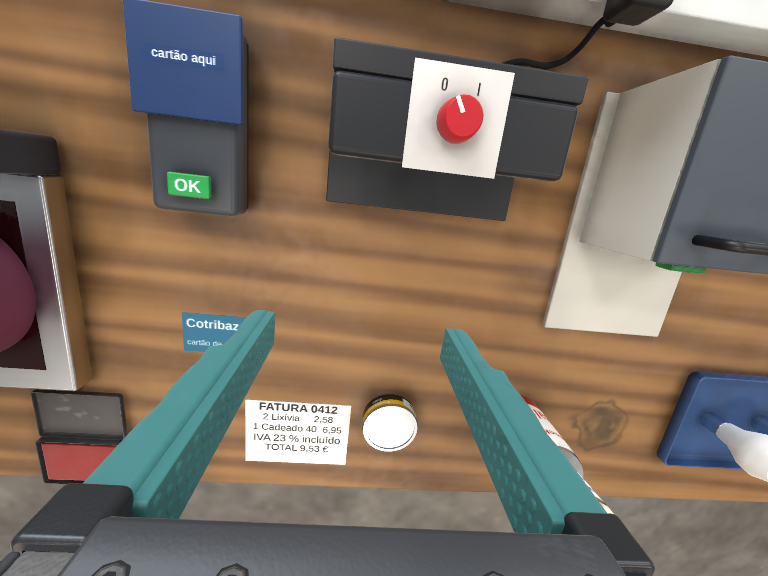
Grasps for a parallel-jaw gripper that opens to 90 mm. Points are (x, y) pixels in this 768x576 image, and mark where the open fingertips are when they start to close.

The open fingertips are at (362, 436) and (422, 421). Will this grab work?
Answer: Yes

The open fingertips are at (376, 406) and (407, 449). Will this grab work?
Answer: No

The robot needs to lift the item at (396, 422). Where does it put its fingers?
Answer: [[358, 421], [419, 413]]

